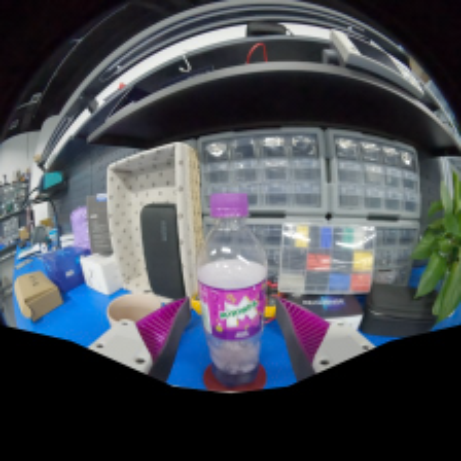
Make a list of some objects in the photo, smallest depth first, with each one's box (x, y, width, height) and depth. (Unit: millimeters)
1. plastic bottle: [198, 193, 70, 194]; 122 mm
2. beige bowl: [107, 294, 54, 31]; 258 mm
3. clear plastic organizer box: [278, 222, 99, 72]; 294 mm
4. clear plastic organizer box: [198, 128, 131, 88]; 338 mm
5. black case: [140, 204, 45, 96]; 340 mm
6. white box: [80, 253, 43, 41]; 375 mm
7. polka dot fabric basket: [107, 142, 97, 154]; 399 mm

